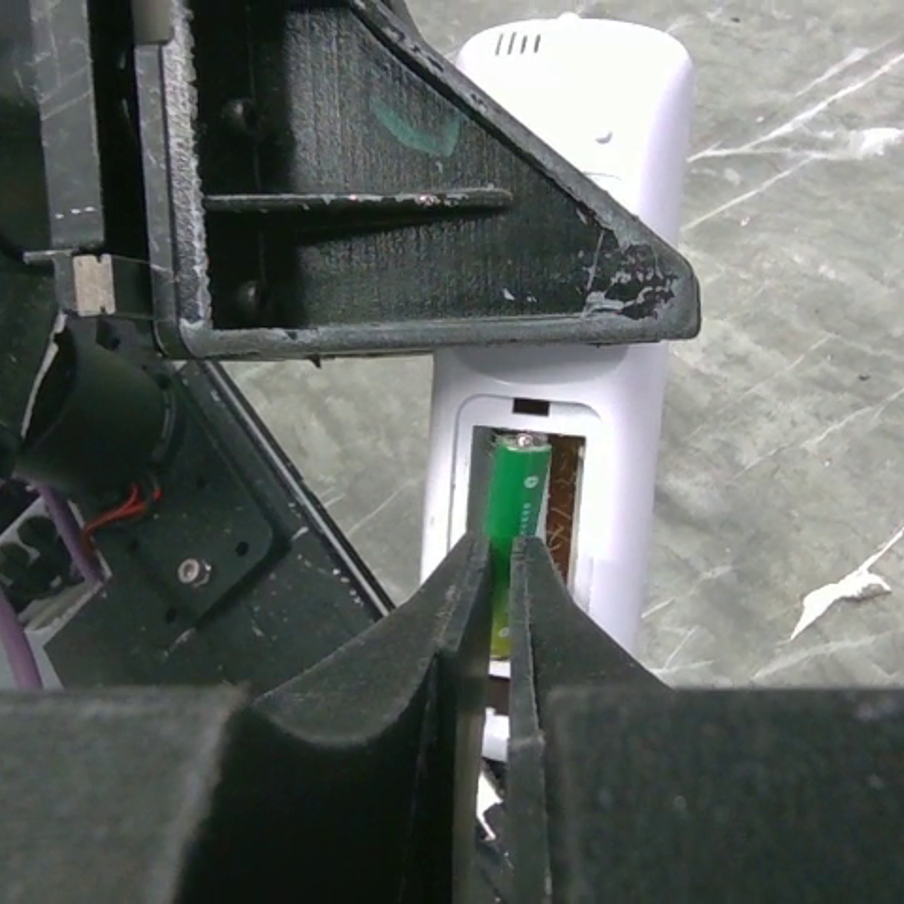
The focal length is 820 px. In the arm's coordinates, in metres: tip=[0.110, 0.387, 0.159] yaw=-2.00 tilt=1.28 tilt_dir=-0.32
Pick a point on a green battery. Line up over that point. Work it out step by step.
Green battery: at (518, 471)
Where the gripper would land: (657, 660)
Gap right in the picture ~ 0.006 m (measured parallel to the ground, though from here the point appears left of the landing spot)
Gap up in the picture ~ 0.013 m
Picture right, in the arm's axes = (cos(yaw), sin(yaw)) = (cos(-2.00), sin(-2.00)) = (-0.416, -0.909)
Picture up, in the arm's axes = (-sin(yaw), cos(yaw)) = (0.909, -0.416)
Move = gap right * picture right + gap up * picture up = 0.006 * (-0.416, -0.909) + 0.013 * (0.909, -0.416) = (0.009, -0.011) m
Goal = tip + move = (0.110, 0.387) + (0.009, -0.011) = (0.119, 0.376) m
Distance to move = sqrt(0.009**2 + (-0.011)**2) = 0.014 m
Lined up to begin with (within 0.02 m)? 0.014 < 0.02, so yes
